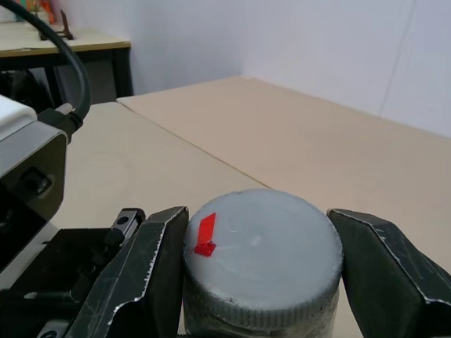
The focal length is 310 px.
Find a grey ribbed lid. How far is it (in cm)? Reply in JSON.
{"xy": [270, 274], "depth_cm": 7.9}
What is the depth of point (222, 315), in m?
0.076
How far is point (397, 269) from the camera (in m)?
0.063
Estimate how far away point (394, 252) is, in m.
0.066
